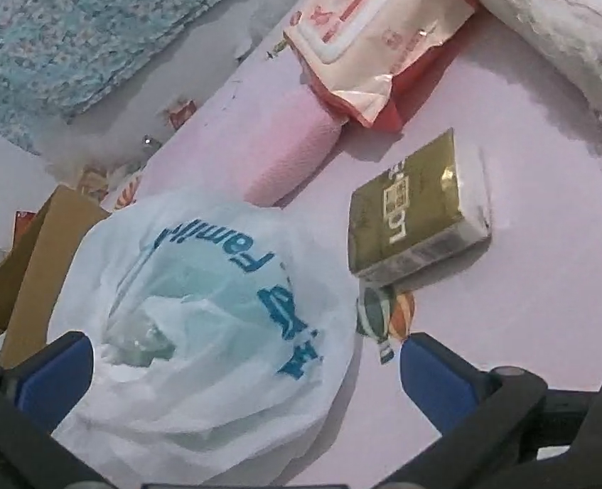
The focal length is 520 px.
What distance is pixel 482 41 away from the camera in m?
0.300

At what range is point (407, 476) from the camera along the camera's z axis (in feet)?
0.210

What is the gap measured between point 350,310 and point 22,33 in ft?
6.321

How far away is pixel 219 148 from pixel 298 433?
14.82 inches

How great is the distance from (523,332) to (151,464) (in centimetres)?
17.9

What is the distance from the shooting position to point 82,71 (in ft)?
5.889

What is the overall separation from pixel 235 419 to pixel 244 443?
0.039ft

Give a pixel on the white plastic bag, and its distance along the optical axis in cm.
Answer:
[210, 330], 23.7 cm

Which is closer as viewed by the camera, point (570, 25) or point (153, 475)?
point (570, 25)

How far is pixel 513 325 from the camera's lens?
0.686ft

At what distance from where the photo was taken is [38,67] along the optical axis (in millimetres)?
1760

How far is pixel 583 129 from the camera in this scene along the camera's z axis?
0.219 metres

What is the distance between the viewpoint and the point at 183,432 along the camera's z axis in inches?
9.08

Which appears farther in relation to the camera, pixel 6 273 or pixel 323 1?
pixel 6 273

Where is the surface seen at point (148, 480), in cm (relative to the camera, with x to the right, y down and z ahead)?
(-7.2, 11.7, 23.6)

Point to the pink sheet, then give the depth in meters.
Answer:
(558,294), 0.199 meters

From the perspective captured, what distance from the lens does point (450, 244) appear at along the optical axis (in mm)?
237

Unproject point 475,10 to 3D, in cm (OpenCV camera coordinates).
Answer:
(11.3, -14.6, 30.1)
